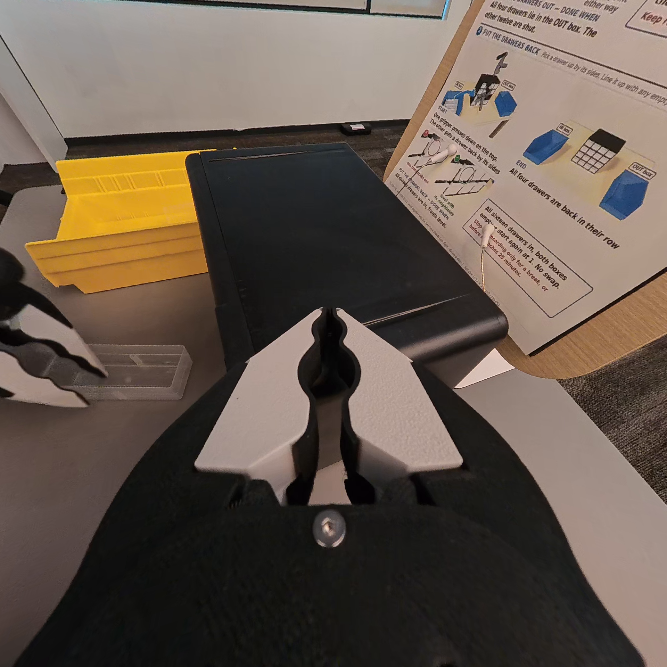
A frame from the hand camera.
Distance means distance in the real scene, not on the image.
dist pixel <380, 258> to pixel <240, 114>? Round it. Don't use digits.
two hundred ninety-five centimetres
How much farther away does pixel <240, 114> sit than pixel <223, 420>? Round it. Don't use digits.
two hundred twenty-nine centimetres
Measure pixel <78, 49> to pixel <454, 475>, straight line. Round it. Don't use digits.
three hundred six centimetres
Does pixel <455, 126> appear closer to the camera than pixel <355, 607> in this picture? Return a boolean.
false
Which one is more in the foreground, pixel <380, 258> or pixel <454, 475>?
pixel <454, 475>
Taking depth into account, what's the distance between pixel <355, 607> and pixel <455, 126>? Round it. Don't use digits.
thirty-nine centimetres
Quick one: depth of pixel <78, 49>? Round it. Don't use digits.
one hundred eighty-one centimetres
